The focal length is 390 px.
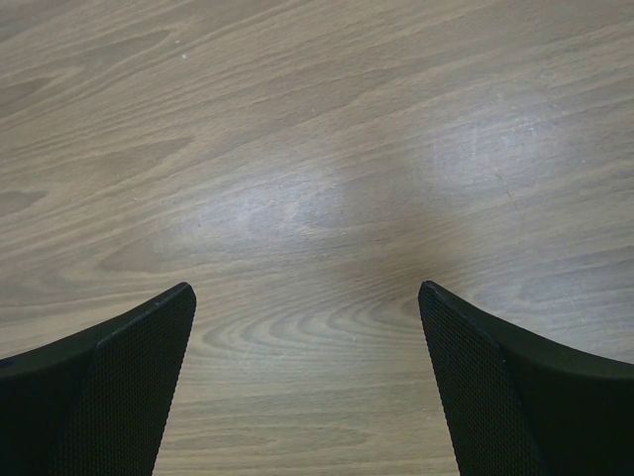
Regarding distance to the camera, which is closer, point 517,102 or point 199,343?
point 517,102

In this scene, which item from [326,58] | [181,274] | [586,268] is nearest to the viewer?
[586,268]

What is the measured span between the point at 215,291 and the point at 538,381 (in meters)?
0.23

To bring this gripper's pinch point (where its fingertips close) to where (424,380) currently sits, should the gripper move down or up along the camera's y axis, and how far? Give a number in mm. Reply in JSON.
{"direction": "down", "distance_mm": 64}

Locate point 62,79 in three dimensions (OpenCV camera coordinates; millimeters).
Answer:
(-189, -118, 282)

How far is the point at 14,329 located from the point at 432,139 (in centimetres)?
35.4

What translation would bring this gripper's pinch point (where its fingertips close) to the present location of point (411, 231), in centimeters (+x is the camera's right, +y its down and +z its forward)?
(5.9, -2.5, 7.7)

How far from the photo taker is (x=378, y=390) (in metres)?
0.24

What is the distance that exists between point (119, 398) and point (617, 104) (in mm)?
247

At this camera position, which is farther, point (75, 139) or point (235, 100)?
point (75, 139)

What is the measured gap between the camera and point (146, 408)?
0.356 feet

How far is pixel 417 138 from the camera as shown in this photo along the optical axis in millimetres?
221

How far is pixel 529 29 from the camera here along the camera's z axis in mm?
202

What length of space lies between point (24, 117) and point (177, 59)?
14.0 cm

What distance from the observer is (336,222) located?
0.24m

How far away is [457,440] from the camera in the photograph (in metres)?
0.11

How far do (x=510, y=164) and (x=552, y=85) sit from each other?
0.145 ft

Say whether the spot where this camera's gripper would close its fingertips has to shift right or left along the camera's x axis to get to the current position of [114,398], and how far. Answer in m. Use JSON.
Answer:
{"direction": "left", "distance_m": 0.043}

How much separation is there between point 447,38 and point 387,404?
0.706 feet

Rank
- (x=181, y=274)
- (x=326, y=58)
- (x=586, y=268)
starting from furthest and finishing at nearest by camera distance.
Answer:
(x=181, y=274) → (x=326, y=58) → (x=586, y=268)

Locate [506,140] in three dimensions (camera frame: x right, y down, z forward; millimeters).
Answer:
(101, -54, 209)

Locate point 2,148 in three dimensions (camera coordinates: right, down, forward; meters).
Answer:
(-0.250, -0.072, 0.303)

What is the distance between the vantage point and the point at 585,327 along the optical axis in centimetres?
20.6

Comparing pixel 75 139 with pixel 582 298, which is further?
pixel 75 139

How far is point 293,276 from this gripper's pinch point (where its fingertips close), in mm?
99

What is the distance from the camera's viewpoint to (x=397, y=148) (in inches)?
8.82

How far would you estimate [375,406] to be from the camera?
240 mm
